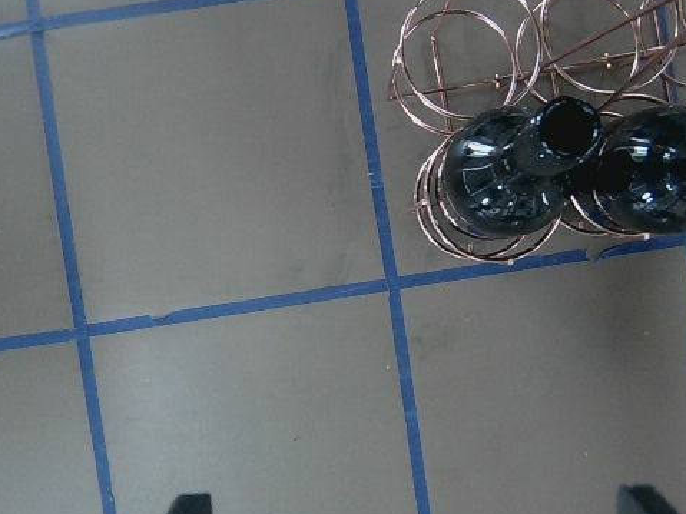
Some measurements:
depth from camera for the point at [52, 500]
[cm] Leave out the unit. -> 52.7
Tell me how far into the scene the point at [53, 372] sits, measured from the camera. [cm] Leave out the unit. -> 52.3
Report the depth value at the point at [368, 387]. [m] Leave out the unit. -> 0.520
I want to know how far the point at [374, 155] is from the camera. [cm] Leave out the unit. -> 51.4
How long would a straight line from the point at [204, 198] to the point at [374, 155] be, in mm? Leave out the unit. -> 136
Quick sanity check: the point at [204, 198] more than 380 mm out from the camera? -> Yes.
